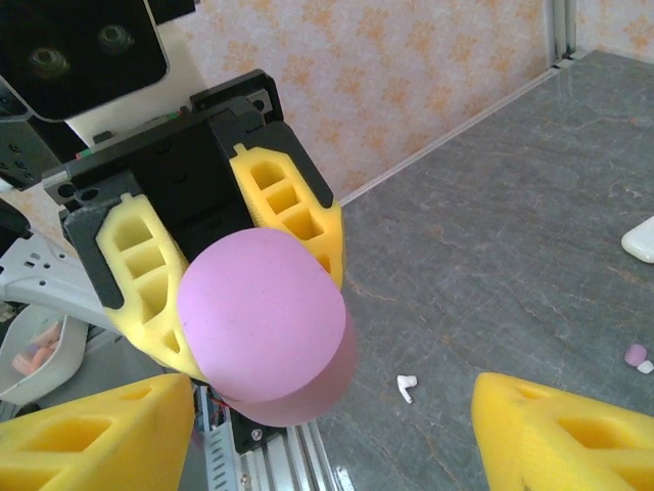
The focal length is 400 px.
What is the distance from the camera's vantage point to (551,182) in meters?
0.56

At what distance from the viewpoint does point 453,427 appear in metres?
0.41

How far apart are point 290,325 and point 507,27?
2.708ft

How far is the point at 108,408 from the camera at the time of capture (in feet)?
0.24

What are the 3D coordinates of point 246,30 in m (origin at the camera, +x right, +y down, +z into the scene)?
(-0.127, -0.319, 0.597)

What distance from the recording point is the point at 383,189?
71.2 centimetres

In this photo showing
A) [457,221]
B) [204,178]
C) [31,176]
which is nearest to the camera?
[204,178]

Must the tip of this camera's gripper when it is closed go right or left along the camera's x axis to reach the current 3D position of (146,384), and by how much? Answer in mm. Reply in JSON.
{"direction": "left", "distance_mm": 39}

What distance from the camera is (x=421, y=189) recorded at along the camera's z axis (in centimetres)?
66.8

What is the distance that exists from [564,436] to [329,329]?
5.0 centimetres

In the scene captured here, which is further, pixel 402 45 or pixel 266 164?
pixel 402 45

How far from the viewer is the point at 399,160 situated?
0.82 meters

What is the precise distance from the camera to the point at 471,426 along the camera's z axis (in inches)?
16.01

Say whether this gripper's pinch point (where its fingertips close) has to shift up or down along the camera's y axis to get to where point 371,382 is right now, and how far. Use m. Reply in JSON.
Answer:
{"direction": "down", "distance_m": 0.135}

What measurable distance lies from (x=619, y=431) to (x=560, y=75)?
0.80 meters

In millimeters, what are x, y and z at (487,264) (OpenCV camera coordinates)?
(205, 29, 521)

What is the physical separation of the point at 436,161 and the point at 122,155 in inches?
24.63

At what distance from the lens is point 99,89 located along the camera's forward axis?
117 mm

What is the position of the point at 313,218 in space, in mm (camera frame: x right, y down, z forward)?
(-6, -8, 137)

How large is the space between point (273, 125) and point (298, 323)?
0.08 metres

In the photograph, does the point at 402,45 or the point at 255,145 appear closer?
the point at 255,145

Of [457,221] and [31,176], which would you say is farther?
[457,221]

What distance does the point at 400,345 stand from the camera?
502mm

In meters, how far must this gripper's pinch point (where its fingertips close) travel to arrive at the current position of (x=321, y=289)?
0.03

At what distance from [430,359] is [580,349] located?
0.512 feet

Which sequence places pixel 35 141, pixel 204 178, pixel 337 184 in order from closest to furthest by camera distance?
pixel 204 178, pixel 35 141, pixel 337 184

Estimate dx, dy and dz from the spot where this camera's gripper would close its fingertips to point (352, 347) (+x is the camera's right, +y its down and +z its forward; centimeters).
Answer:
(0.5, -0.9, 0.8)
